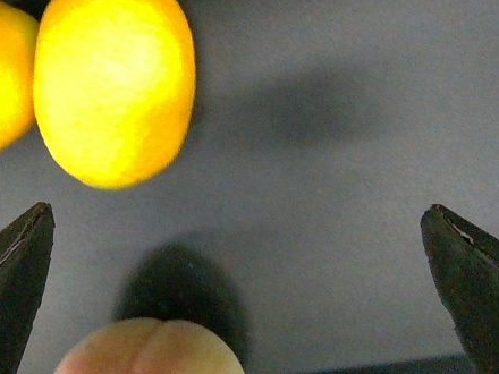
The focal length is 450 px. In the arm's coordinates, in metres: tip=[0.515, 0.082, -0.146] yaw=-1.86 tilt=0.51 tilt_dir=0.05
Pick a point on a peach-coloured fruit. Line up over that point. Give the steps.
Peach-coloured fruit: at (146, 354)
Where the gripper would land: (254, 166)
Offset right in the picture ≈ -0.034 m
Offset up in the picture ≈ -0.064 m
Picture right, in the arm's axes = (cos(yaw), sin(yaw)) = (cos(-1.86), sin(-1.86)) = (-0.285, -0.958)
Picture up, in the arm's axes = (-sin(yaw), cos(yaw)) = (0.958, -0.285)
Move = offset right × picture right + offset up × picture up = -0.034 × (-0.285, -0.958) + (-0.064) × (0.958, -0.285) = (-0.052, 0.051) m
Goal = tip + move = (0.515, 0.082) + (-0.052, 0.051) = (0.463, 0.133) m
Length of the move = √((-0.052)² + 0.051²) = 0.073 m
Already lined up (within 0.02 m)? 0.073 ≥ 0.02, so no
